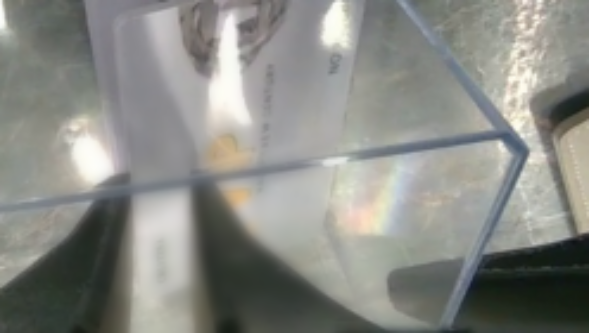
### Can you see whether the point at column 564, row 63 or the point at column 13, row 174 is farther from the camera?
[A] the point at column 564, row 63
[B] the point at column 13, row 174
[A] the point at column 564, row 63

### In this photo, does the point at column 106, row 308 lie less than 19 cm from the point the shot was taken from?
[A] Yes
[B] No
[A] Yes

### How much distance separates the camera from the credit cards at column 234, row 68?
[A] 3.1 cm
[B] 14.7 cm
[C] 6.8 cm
[B] 14.7 cm

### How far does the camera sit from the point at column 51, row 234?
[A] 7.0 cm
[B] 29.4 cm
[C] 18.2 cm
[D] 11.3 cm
[C] 18.2 cm

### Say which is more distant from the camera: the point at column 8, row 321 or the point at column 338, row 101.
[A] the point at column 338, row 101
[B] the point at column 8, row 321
[A] the point at column 338, row 101

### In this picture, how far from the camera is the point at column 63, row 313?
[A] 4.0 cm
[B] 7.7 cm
[B] 7.7 cm

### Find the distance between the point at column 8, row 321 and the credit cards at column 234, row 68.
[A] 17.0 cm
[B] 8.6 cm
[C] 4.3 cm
[B] 8.6 cm

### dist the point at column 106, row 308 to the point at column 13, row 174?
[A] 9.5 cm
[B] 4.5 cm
[A] 9.5 cm

